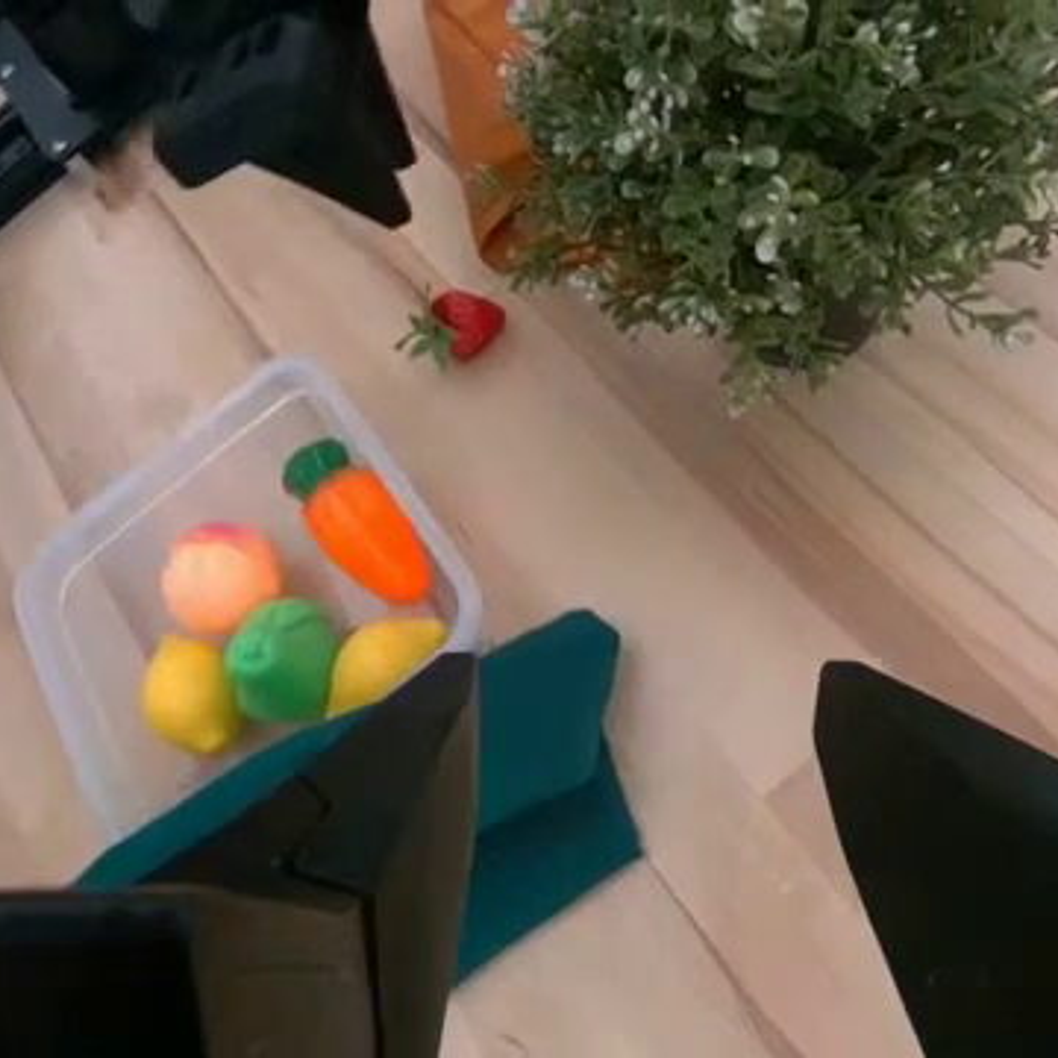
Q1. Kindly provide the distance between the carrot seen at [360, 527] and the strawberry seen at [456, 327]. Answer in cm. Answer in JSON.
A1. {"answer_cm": 11.3}

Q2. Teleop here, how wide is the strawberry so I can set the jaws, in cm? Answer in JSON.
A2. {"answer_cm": 3.9}

